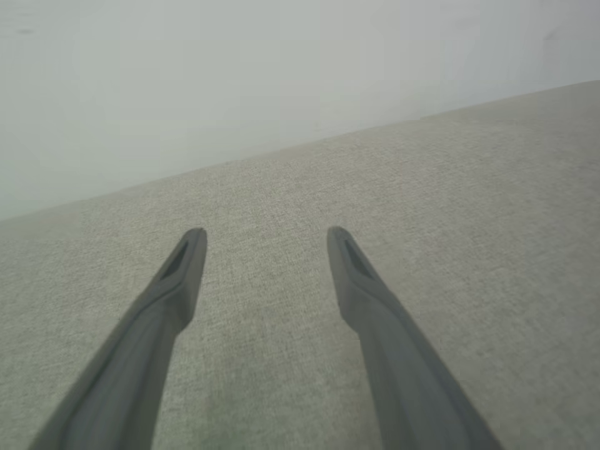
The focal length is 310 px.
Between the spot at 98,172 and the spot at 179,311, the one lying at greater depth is the spot at 98,172.
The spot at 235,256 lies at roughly 18.6 cm from the camera.
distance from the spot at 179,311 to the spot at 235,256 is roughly 10.7 cm
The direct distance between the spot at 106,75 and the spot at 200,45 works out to 13.6 cm.
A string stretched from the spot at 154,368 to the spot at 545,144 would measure 32.0 cm.
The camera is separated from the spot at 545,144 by 25.7 cm.
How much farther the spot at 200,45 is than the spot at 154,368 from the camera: 34.0 cm.
